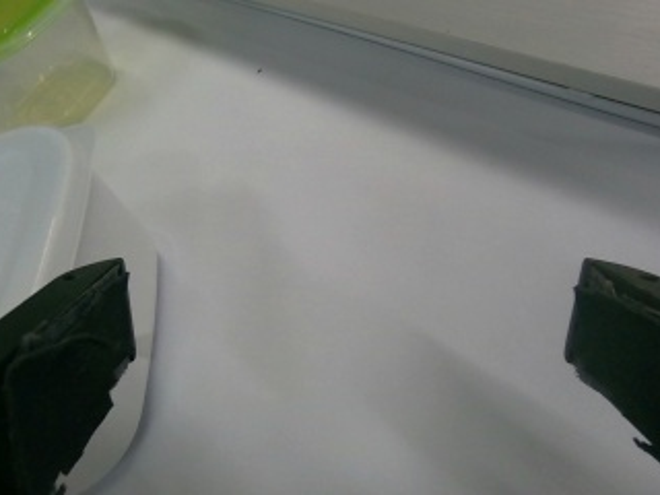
(1) Please tell me the depth of the point at 572,27 as seen from the camera. I need it in millimetres.
Solution: 186 mm
(2) Tell me the distance from the camera to the point at 436,38. I need it in millimetres.
Solution: 204 mm
(3) what is distance of the point at 580,415 to the camera
I need it in millimetres.
Solution: 126 mm
(4) what depth is the point at 592,69 at
I need it in millimetres.
Solution: 171 mm
(5) Tell me how far into the scene the point at 456,137 sits, measured from the camera. I need it in millimetres.
Solution: 189 mm
(6) How far are the point at 572,27 and the point at 302,454 from each other in millimetres?
Solution: 193 mm
